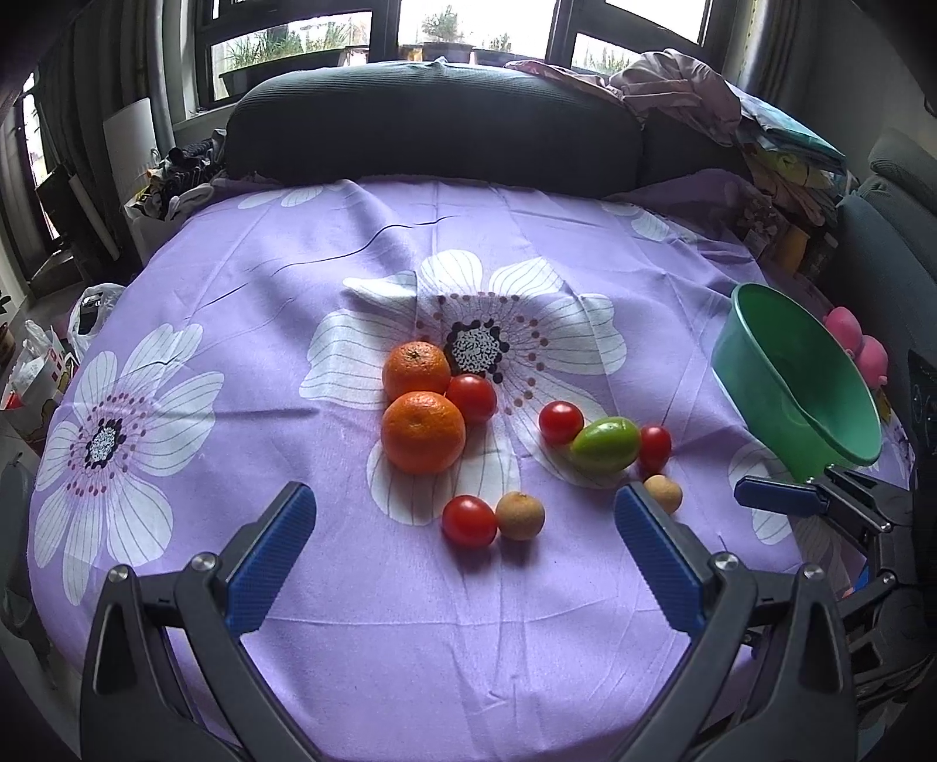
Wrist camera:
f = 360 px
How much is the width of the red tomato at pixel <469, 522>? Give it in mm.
27
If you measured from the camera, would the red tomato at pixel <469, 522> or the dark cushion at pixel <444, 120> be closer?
red tomato
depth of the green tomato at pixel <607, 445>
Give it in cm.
19.1
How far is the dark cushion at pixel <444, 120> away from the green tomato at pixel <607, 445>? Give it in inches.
21.0
